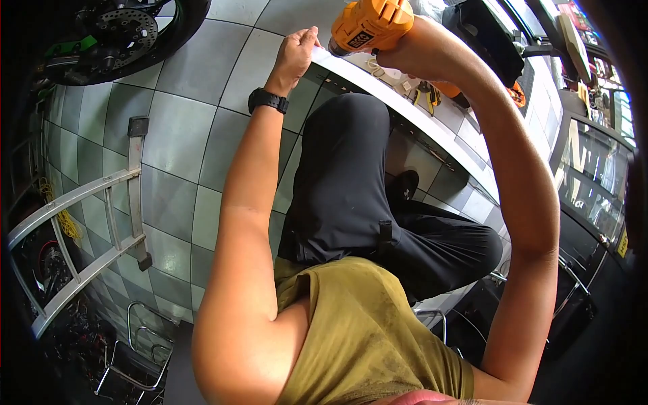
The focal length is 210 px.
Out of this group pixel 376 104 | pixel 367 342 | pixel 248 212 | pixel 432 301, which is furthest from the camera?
pixel 432 301

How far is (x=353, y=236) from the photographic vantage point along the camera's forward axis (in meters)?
0.391

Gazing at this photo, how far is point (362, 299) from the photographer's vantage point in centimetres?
24.9

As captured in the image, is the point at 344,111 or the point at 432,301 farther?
the point at 432,301

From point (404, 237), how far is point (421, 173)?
0.491 metres

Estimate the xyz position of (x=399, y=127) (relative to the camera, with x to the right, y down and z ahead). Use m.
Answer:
(0.274, -0.272, 0.701)

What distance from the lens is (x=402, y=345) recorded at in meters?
0.184

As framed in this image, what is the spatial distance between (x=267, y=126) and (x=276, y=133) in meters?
0.024

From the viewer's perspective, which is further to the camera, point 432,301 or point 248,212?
point 432,301

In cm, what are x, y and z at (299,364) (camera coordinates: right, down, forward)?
(-2.2, 14.3, 13.9)

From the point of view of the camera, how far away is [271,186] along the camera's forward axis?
0.342 metres

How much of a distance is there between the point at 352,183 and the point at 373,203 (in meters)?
0.061

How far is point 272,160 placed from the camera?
1.090 ft

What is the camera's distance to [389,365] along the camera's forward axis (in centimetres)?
14.4

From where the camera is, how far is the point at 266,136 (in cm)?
31.4

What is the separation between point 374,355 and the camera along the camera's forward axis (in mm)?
154

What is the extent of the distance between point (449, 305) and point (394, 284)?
1.735 meters

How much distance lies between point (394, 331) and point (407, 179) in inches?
26.34

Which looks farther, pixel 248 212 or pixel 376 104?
pixel 376 104

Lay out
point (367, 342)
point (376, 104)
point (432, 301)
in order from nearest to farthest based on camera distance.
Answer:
point (367, 342)
point (376, 104)
point (432, 301)

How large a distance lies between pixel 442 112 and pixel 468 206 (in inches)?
22.52

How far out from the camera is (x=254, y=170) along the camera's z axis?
0.309m

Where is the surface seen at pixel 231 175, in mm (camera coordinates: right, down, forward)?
(-149, -41, 307)
